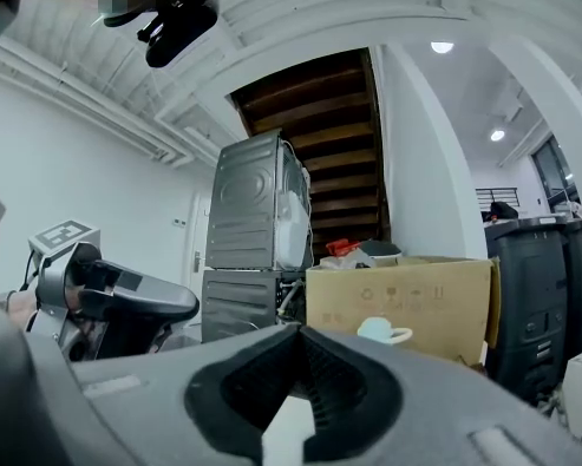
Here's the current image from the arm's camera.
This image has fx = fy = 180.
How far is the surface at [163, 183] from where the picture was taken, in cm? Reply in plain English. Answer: Relative to the camera, the surface at [163, 183] sits at a depth of 234.7 centimetres.
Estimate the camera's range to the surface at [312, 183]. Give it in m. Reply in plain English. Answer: The z-distance from the camera to the surface at [312, 183] is 2.209 metres.
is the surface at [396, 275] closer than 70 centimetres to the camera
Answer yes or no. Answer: yes
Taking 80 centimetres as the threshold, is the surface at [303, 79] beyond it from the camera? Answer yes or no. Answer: yes
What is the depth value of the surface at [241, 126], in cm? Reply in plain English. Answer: The range from the camera to the surface at [241, 126] is 185.0 centimetres.
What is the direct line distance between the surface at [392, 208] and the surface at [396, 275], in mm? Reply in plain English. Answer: Going straight from the surface at [392, 208] to the surface at [396, 275] covers 2039 millimetres.
